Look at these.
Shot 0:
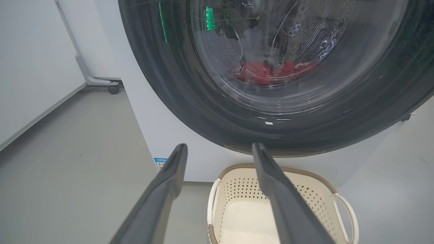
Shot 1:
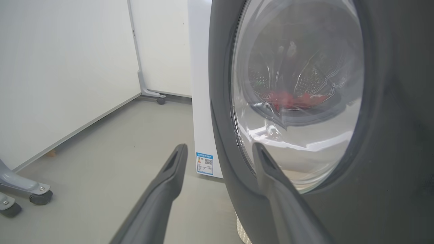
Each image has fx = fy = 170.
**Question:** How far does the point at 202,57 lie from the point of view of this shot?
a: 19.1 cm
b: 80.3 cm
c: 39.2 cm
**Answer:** c

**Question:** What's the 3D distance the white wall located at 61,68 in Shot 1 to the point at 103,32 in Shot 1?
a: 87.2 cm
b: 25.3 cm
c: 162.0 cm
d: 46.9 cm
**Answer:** b

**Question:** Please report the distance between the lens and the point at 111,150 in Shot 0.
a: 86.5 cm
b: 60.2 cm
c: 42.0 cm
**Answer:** b

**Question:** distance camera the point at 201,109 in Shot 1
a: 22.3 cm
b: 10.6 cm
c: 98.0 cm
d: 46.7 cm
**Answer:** d

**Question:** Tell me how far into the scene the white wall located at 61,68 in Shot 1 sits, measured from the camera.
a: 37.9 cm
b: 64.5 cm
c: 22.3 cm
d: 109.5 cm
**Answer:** b

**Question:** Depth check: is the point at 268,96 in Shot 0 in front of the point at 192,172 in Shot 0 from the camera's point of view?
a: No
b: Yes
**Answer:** b

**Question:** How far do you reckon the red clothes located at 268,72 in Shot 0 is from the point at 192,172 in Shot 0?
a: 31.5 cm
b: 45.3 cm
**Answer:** a

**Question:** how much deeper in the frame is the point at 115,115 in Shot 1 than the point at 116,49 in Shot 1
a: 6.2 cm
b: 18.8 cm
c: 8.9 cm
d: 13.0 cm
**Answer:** d

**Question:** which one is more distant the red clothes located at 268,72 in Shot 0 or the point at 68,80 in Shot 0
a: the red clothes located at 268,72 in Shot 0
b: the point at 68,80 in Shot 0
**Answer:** b

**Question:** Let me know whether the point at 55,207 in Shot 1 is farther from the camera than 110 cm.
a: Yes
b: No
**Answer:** b

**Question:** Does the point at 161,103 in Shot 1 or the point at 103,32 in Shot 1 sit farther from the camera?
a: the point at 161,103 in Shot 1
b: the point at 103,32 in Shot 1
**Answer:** a

